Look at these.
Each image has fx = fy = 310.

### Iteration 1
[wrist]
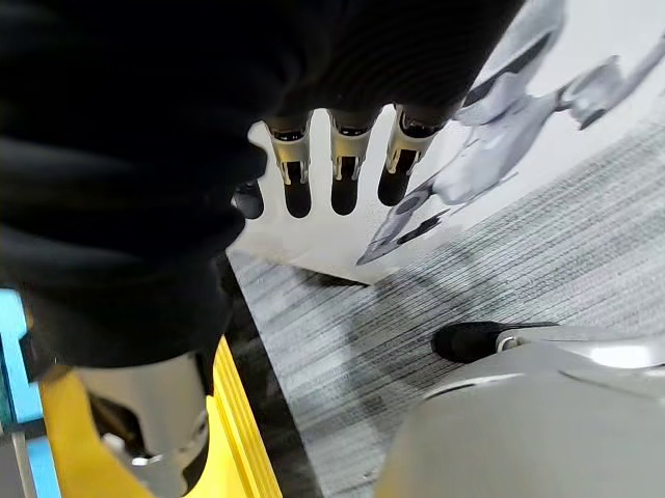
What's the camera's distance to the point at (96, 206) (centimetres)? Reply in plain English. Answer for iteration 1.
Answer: The distance between the camera and the point at (96, 206) comes out to 5 cm.
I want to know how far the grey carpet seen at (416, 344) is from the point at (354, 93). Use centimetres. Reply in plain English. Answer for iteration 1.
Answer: From the grey carpet seen at (416, 344) to the point at (354, 93) it is 55 cm.

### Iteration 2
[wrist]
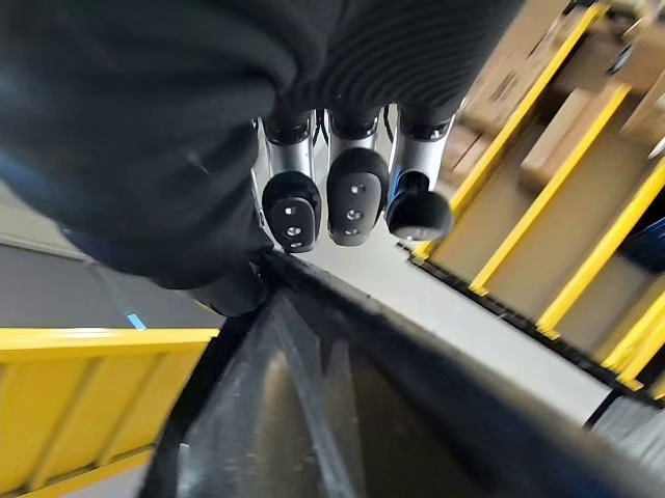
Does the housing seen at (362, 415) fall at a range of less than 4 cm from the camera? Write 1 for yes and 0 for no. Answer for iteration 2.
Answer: 0
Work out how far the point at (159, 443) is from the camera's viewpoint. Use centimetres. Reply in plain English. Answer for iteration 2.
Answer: From where the picture was taken, the point at (159, 443) is about 9 cm away.
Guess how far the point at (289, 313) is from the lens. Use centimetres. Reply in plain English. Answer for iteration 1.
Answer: From where the picture was taken, the point at (289, 313) is about 67 cm away.
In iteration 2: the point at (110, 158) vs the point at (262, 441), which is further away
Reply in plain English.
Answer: Checking the point at (110, 158) against the point at (262, 441), the farther from the camera turns out to be the point at (262, 441).
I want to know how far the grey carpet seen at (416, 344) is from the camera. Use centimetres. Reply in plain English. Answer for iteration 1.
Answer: The grey carpet seen at (416, 344) lies at roughly 56 cm from the camera.
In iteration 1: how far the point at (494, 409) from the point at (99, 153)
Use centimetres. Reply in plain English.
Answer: The point at (494, 409) and the point at (99, 153) are 18 cm apart.
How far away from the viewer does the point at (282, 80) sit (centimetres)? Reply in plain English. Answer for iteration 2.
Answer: The point at (282, 80) has a depth from the camera of 6 cm.
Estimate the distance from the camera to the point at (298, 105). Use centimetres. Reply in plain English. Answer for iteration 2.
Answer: The camera is separated from the point at (298, 105) by 8 cm.
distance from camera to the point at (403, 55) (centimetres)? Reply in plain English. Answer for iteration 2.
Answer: The estimated depth of the point at (403, 55) from the camera is 6 cm.
